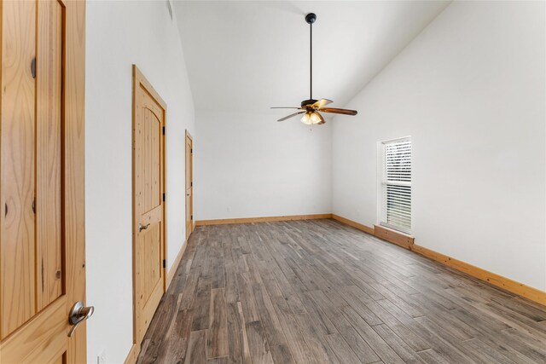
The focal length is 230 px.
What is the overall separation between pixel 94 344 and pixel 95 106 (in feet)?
3.84

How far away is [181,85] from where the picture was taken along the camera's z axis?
379 centimetres

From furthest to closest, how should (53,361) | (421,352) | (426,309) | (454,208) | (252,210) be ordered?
1. (252,210)
2. (454,208)
3. (426,309)
4. (421,352)
5. (53,361)

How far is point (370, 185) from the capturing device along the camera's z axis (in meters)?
5.10

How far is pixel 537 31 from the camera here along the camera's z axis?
246cm

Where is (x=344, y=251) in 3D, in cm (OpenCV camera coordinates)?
(120, 118, 396)

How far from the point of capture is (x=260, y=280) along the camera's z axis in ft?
9.61

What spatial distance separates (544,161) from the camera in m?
2.43

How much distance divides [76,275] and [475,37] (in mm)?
4499

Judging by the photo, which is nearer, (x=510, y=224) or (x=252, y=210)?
(x=510, y=224)

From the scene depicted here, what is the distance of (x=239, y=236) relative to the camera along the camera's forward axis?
490 centimetres

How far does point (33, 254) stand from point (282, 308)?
217cm

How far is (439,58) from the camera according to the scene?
3.50 metres

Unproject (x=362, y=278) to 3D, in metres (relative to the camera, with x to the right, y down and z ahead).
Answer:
(1.13, 1.22, 2.97)

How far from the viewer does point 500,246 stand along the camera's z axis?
111 inches

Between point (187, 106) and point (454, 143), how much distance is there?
4446 millimetres

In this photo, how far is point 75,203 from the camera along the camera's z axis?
28.9 inches

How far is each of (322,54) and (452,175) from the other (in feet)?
9.38

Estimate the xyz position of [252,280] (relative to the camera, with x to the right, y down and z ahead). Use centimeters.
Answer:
(-26, 123, 294)

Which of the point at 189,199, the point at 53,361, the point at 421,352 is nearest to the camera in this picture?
the point at 53,361

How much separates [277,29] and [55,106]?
3.74 meters

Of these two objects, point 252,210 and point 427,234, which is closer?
point 427,234

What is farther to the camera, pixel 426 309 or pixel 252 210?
pixel 252 210
